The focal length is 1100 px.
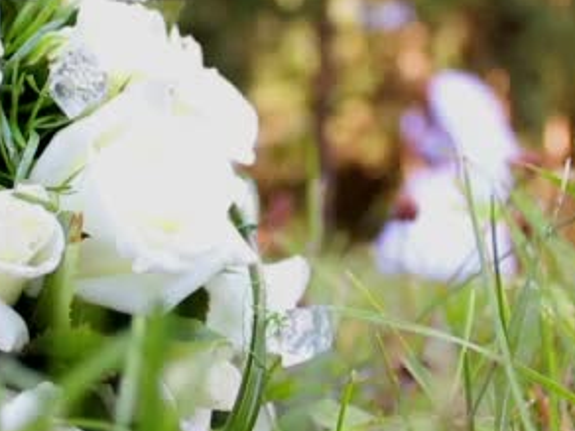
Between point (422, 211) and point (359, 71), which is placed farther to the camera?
point (359, 71)

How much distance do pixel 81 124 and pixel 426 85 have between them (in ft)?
12.2

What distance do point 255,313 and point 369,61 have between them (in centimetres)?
389

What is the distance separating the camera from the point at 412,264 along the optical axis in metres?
0.82

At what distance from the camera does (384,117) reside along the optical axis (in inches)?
168

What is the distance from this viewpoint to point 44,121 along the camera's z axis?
16.0 inches

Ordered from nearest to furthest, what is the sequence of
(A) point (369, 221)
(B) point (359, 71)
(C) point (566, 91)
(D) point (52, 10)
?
(D) point (52, 10) < (A) point (369, 221) < (C) point (566, 91) < (B) point (359, 71)

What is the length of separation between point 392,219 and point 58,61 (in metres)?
0.37

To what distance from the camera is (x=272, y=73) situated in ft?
12.1

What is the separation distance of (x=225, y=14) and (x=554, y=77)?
1.18 m

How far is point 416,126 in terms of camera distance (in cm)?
398

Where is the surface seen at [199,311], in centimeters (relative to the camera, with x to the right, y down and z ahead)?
(-3, 4, 41)

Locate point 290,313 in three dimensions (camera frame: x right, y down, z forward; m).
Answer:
(0.00, 0.04, 0.42)

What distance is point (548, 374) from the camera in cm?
49

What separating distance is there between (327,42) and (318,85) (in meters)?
0.13

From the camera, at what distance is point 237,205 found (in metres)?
0.48

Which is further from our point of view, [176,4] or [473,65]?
[473,65]

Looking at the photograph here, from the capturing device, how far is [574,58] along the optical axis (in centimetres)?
342

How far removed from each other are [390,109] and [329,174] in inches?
59.1

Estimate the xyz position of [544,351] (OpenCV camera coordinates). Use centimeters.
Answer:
(12, 6, 50)

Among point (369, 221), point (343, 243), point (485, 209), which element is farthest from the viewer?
point (369, 221)

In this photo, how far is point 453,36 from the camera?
3841 millimetres

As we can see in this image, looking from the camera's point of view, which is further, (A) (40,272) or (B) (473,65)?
(B) (473,65)
